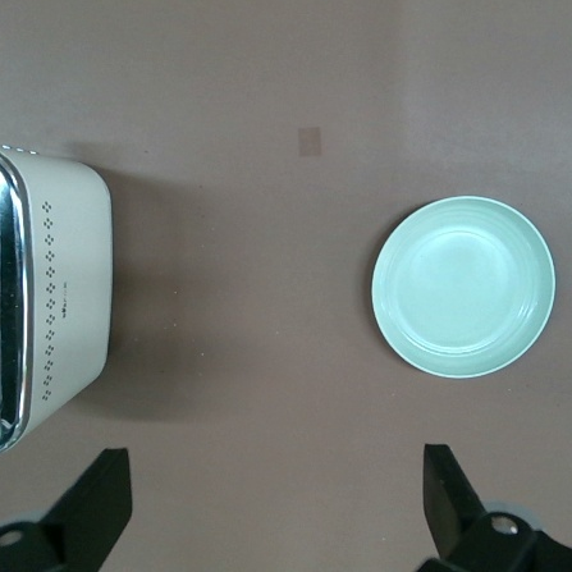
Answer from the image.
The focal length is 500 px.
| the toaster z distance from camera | 36 cm. |
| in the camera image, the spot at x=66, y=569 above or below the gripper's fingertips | Below. |
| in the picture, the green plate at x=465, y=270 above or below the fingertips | Above. |
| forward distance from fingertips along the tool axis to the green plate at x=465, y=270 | 39 cm. |
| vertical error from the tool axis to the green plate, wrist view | Up: 3 cm. |
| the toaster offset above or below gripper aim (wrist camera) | Up: 8 cm. |
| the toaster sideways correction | Left: 22 cm. |
